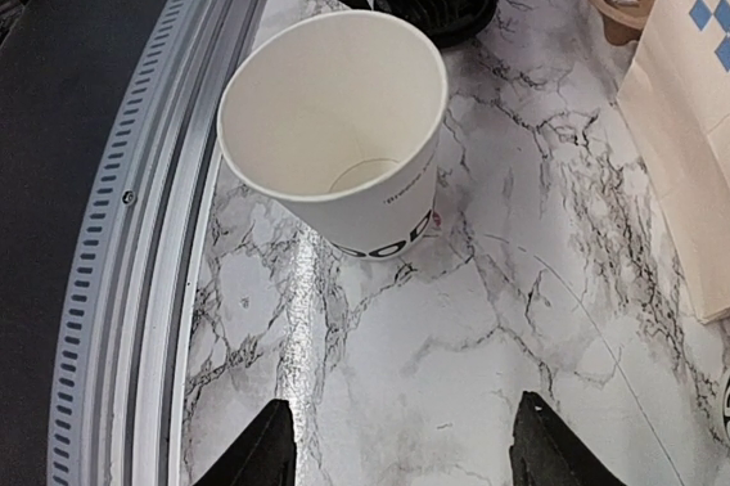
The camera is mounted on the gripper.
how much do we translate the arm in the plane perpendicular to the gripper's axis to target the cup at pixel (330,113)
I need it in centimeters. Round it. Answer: left: 3; up: 3
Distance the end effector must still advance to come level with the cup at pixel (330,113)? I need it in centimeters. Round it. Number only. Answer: 15
